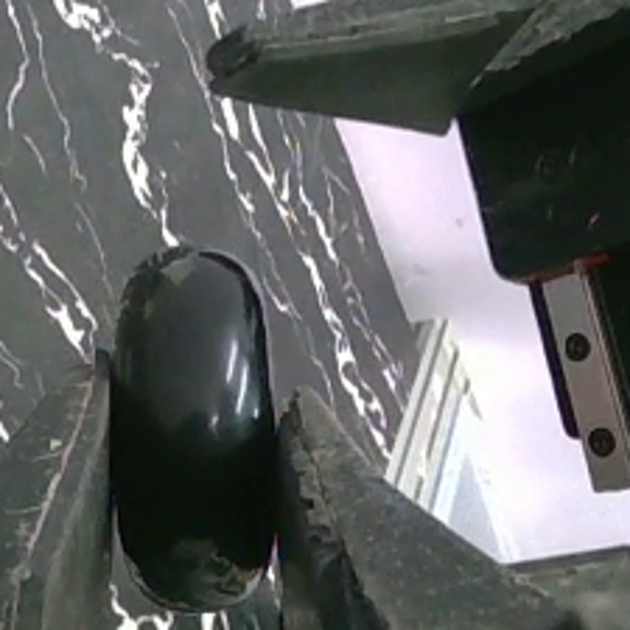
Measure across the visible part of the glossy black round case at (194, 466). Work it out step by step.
Actual size ≈ 4.6 cm
Edges: (194, 250), (194, 611)
Size in pixels = 611 − 250 = 361 px
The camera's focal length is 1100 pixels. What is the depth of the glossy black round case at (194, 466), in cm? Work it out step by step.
Distance from the camera = focal length × actual size ÷ size in pixels = 1100 × 4.6 ÷ 361 = 14.0 cm
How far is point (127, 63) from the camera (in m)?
0.481
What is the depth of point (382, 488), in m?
0.101
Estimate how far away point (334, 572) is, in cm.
8.3
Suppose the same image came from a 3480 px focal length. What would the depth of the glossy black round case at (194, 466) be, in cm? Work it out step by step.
Distance from the camera = focal length × actual size ÷ size in pixels = 3480 × 4.6 ÷ 361 = 44.3 cm
